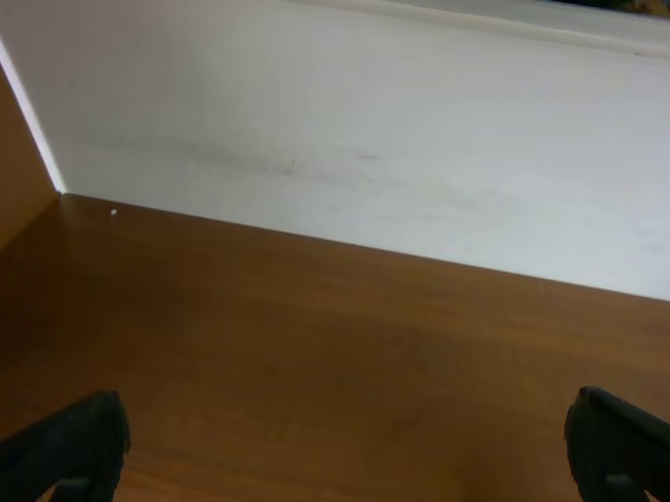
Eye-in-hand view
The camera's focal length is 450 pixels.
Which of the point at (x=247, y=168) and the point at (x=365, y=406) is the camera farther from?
point at (x=247, y=168)

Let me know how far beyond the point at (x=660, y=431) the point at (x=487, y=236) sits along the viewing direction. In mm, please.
637

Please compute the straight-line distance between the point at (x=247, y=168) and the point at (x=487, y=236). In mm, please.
389

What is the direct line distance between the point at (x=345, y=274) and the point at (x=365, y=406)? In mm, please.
224

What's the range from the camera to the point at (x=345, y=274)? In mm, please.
714

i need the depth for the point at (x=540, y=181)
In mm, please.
625

